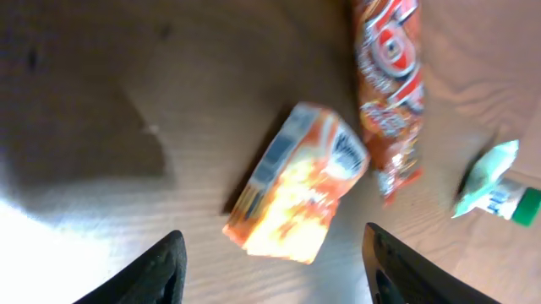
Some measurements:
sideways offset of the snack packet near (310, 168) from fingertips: Right: 0.8 inches.
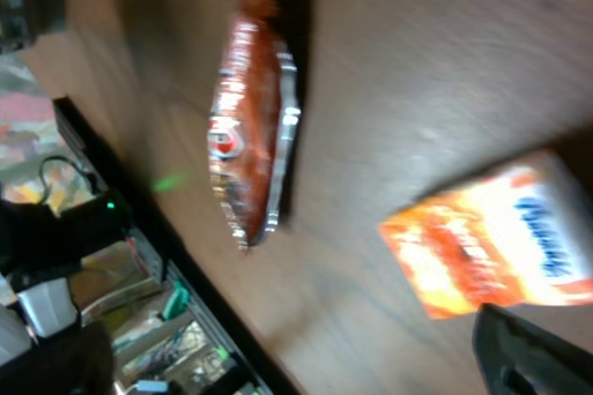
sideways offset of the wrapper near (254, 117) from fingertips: Left: 0.7 inches.
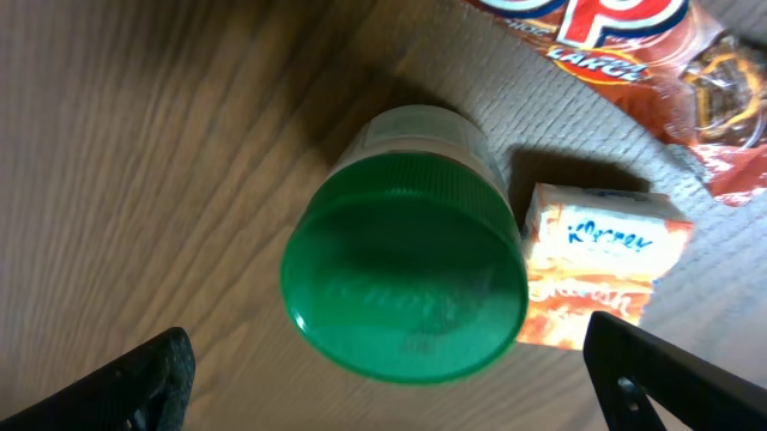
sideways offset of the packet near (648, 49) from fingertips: Right: 3.1 inches.
